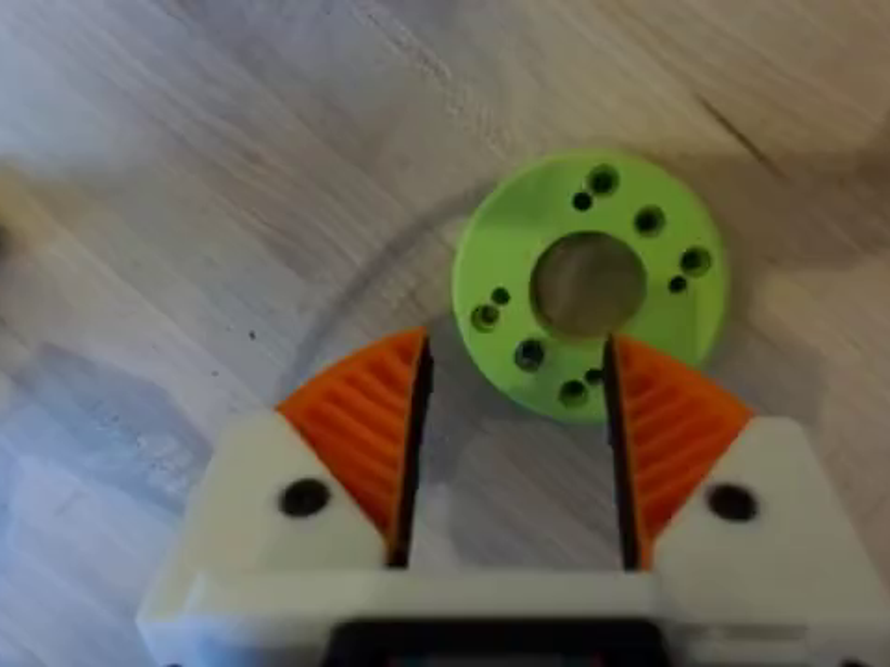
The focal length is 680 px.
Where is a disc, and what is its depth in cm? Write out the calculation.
Position in the image: (590, 252)
Edge pixels: (468, 347), (707, 212)
Span in pixels = √((707 - 468)² + (347 - 212)²) = 274 px
Actual span ≈ 8.8 cm
Distance from the camera = focal length · actual span / span in pixels = 680 · 8.8 / 274 = 21.8 cm
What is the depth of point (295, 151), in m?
0.240
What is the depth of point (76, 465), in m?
0.266
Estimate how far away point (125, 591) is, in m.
0.273
